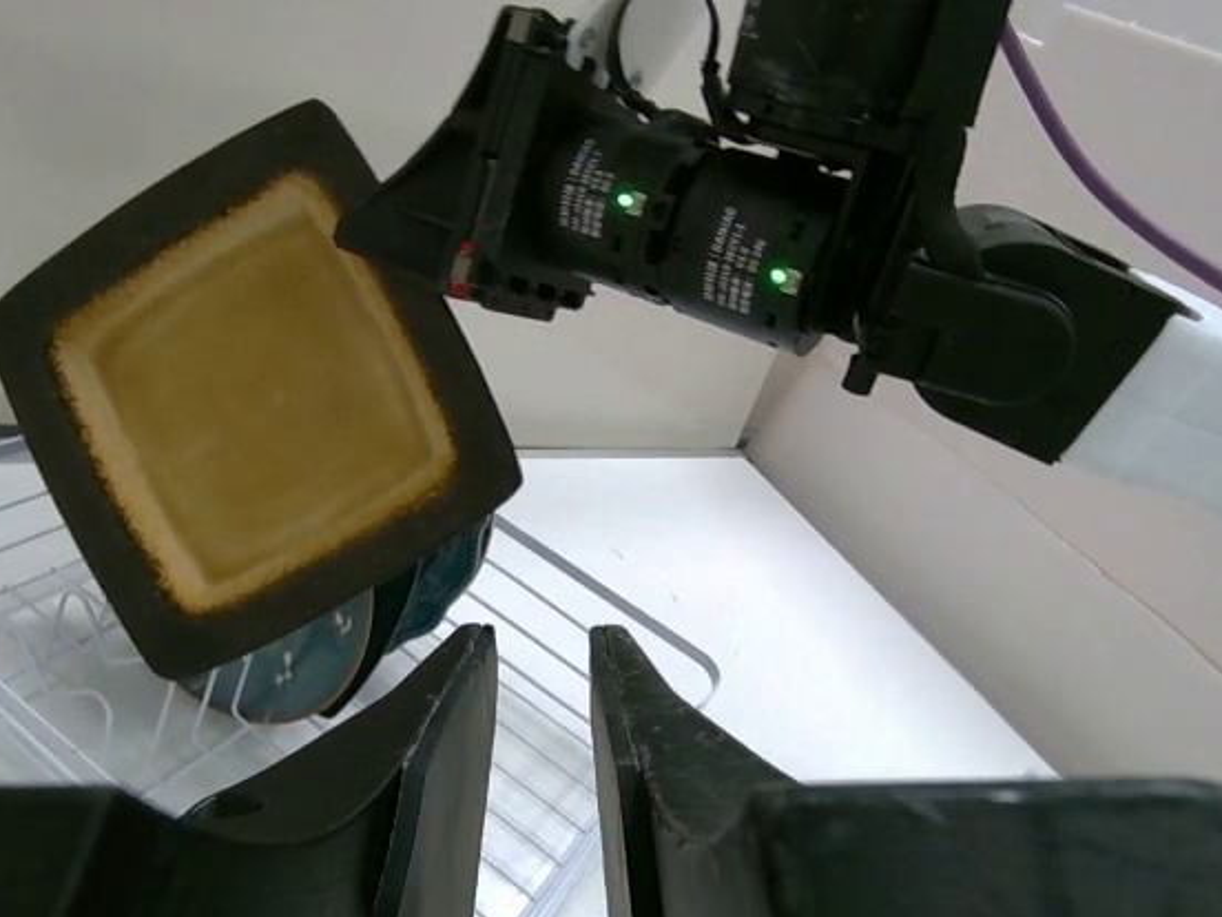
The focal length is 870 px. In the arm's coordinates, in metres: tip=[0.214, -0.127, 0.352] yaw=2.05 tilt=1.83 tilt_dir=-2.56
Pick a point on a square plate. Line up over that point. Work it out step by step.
Square plate: pixel (260, 419)
Where the gripper would land: below the image
Offset right in the image: about -0.097 m
Offset up in the image: about 0.216 m
Image right, in the arm's axes = (cos(yaw), sin(yaw)) = (cos(2.05), sin(2.05)) = (-0.461, 0.887)
Image up, in the arm's axes = (-sin(yaw), cos(yaw)) = (-0.887, -0.461)
Move = offset right * image right + offset up * image up = -0.097 * (-0.461, 0.887) + 0.216 * (-0.887, -0.461) = (-0.147, -0.186) m
New position = tip + move = (0.214, -0.127) + (-0.147, -0.186) = (0.067, -0.313) m
Distance to move = sqrt((-0.147)^2 + (-0.186)^2) = 0.237 m
Lined up before moving (within 0.02 m)? 0.237 >= 0.02, so no
